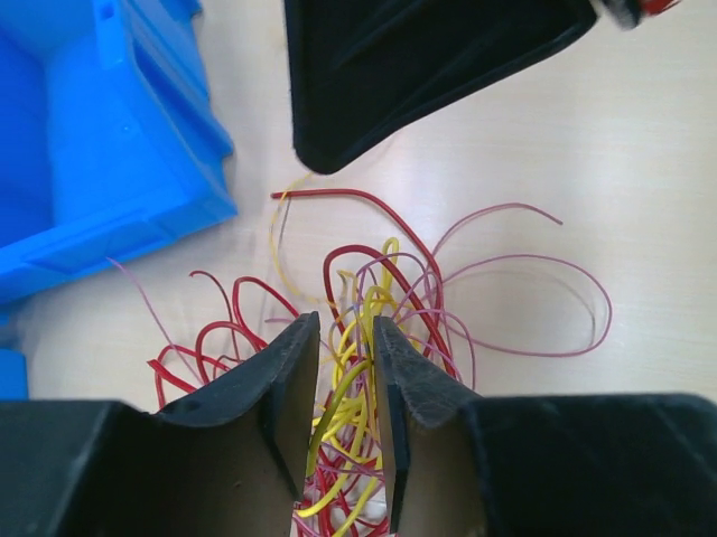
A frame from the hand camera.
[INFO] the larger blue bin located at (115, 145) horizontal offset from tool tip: Left by 16.9 cm.
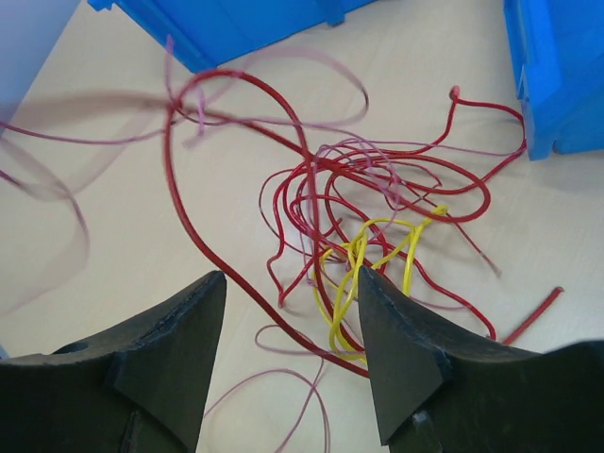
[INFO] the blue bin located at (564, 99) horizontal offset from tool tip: Right by 12.1 cm.
